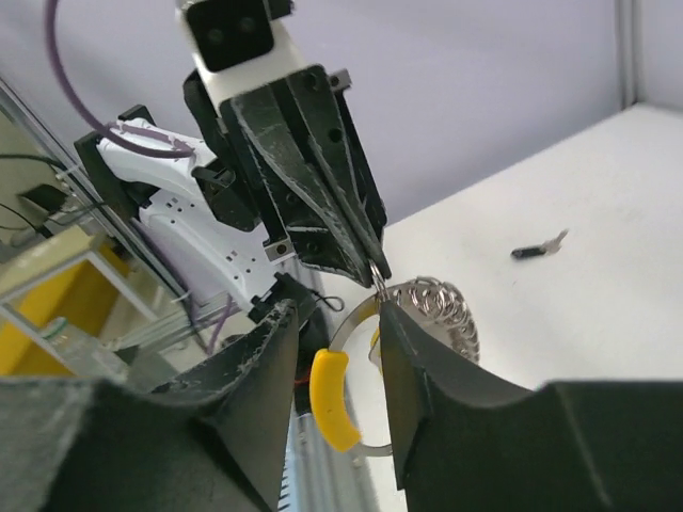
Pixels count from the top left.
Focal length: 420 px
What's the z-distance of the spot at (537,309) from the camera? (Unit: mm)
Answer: 534mm
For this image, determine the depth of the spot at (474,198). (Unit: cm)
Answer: 78.2cm
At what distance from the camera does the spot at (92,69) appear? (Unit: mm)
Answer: 638mm
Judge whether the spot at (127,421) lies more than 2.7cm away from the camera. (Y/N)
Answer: Y
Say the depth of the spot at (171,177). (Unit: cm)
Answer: 42.2cm
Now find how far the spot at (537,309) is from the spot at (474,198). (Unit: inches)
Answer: 12.1in
